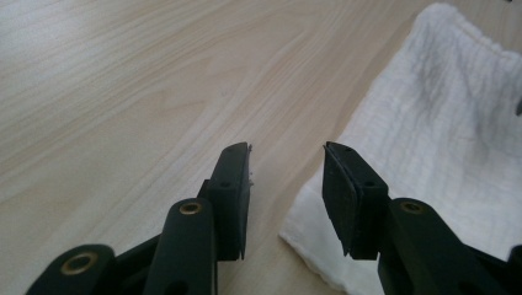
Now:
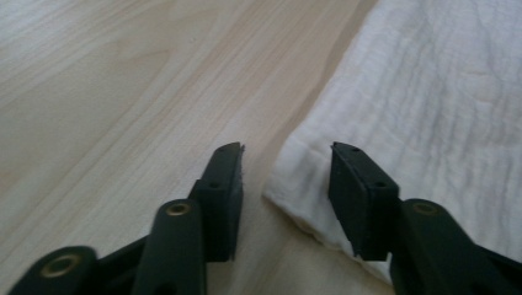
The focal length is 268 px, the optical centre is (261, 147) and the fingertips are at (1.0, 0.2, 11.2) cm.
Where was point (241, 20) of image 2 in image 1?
[266, 78]
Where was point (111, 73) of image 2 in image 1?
[155, 119]
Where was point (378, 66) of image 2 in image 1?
[381, 130]
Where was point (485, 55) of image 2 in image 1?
[474, 123]
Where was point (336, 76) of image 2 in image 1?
[345, 135]
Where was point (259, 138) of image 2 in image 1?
[276, 184]
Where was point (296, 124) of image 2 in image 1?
[308, 175]
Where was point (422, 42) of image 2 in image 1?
[420, 109]
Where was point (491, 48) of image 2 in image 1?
[480, 117]
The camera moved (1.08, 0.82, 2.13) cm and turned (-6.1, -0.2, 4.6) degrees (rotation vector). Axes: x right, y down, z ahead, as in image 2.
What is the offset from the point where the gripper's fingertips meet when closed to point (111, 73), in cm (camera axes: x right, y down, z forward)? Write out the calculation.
Same point in image 1: (155, 119)
Lens distortion: small
Without the rotation = (155, 119) rotated by (6.1, 0.2, -4.6) degrees = (151, 99)
Shift in x = 151 - 111 = 40 px
Pixels from centre = 151 - 261 = -110 px
Depth = (focal length · move right - pixels from centre · move ahead) / shift = (268 · 1.08 - (-110) · 2.13) / 40 = (289.44 - (-234.3)) / 40 = 523.74 / 40 = 13.1 cm
Right of the camera = (x - centre x) · depth / focal length = (111 - 261) · 13.1 / 268 = -7.3 cm
Down from the camera = (y - centre y) · depth / focal length = (73 - 147) · 13.1 / 268 = -3.6 cm
From the fingertips = (right, down, depth) - fingertips = (-7.3, -3.6, 13.1) - (1.0, 0.2, 11.2) = (-8.3, -3.8, 1.9) cm
Would closing now pinch that exact spot? no
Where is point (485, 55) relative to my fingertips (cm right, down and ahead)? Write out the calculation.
Same point in image 1: (474, 123)
Lens distortion: small
Without the rotation = (474, 123) rotated by (6.1, 0.2, -4.6) degrees = (476, 76)
Shift in y = 76 - 55 = 21 px
Pixels from centre = 76 - 147 = -71 px
Depth = (focal length · move down - pixels from centre · move ahead) / shift = (268 · 0.82 - (-71) · 2.13) / 21 = (219.76 - (-151.23)) / 21 = 370.99 / 21 = 17.7 cm
Right of the camera ≈ 15.0 cm
Down from the camera ≈ -6.1 cm
From the fingertips = (right, down, depth) - fingertips = (15.0, -6.1, 17.7) - (1.0, 0.2, 11.2) = (14.0, -6.3, 6.5) cm
Would closing now pinch that exact spot? no
